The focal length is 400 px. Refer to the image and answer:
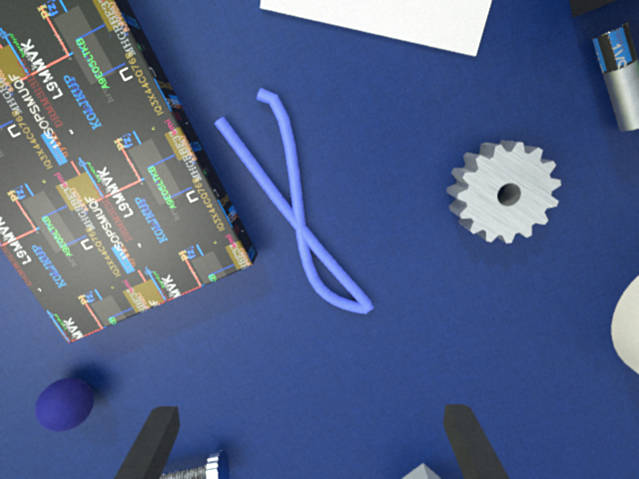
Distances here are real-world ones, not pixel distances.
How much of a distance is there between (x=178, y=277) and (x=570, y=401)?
26.2 centimetres

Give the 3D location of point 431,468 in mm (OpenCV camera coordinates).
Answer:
(79, 161, 281)

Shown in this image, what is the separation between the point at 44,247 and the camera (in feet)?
0.69

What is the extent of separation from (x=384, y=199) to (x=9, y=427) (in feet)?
0.95

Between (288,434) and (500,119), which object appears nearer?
(500,119)

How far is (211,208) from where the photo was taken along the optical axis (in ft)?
0.67

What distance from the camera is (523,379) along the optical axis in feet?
0.85

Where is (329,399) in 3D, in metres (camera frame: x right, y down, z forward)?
(0.007, 0.106, 0.264)

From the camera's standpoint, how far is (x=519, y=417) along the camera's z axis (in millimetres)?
268

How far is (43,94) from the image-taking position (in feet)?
0.62

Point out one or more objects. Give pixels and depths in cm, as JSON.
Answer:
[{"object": "box", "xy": [103, 170], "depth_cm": 19.9}, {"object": "ball", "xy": [64, 404], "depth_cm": 23.3}, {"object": "gear", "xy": [515, 197], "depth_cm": 21.0}, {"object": "battery", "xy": [620, 73], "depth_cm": 19.4}, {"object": "bolt", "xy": [209, 472], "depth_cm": 25.5}]

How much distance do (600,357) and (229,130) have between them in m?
0.27

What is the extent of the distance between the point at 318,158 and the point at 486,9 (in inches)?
4.30

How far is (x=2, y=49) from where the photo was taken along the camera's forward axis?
18.3 centimetres

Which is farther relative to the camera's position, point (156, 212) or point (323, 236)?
point (323, 236)

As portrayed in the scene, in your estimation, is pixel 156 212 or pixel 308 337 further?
pixel 308 337

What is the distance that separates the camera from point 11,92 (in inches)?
7.43

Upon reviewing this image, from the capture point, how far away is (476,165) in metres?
0.20
